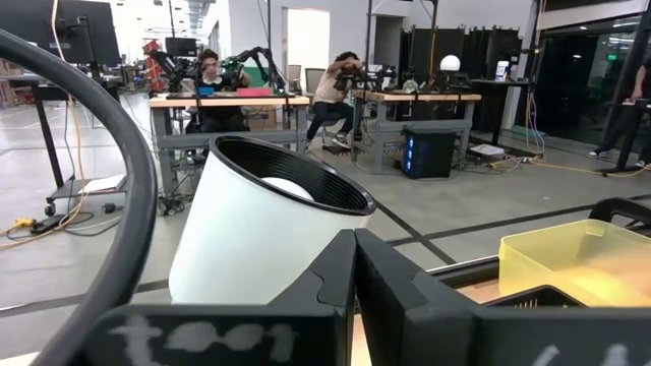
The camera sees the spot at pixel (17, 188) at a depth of 3.0 m.
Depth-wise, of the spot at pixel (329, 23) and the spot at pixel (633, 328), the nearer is the spot at pixel (633, 328).
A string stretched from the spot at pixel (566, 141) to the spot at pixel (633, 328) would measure 6.2 m.
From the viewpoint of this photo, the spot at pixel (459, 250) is 2.2 m away.
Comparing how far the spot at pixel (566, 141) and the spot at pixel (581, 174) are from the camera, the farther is the spot at pixel (566, 141).
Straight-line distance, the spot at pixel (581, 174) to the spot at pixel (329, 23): 4.3 m.
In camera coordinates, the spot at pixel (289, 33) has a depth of 5.6 m.
